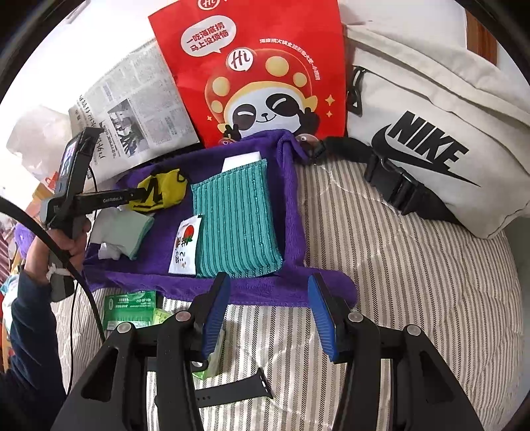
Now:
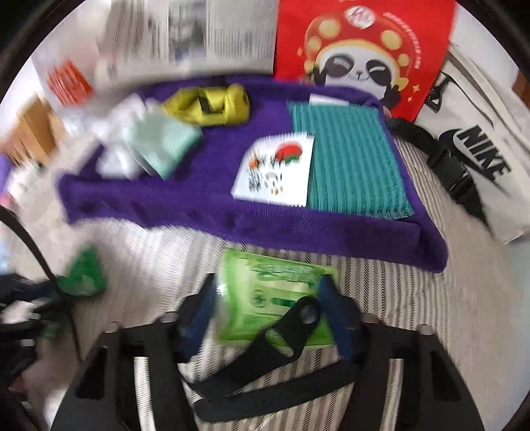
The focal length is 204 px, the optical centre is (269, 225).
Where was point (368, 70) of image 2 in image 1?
[271, 108]
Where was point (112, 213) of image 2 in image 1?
[111, 284]
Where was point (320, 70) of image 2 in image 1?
[232, 127]
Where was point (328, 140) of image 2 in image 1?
[212, 214]
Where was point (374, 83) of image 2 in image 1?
[283, 117]
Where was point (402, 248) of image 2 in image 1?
[284, 296]
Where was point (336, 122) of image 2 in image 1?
[220, 194]
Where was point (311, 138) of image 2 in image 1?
[200, 217]
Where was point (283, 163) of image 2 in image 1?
[186, 242]
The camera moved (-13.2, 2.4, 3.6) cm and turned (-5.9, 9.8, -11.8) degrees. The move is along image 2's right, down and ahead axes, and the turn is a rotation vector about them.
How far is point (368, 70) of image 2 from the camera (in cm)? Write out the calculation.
Match in image 1: (271, 108)
Lens distortion: too large to triangulate
Estimated depth ≈ 18.7 cm
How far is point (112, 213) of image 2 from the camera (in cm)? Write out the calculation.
Match in image 1: (111, 284)
Lens distortion: too large to triangulate
Estimated depth ≈ 14.9 cm
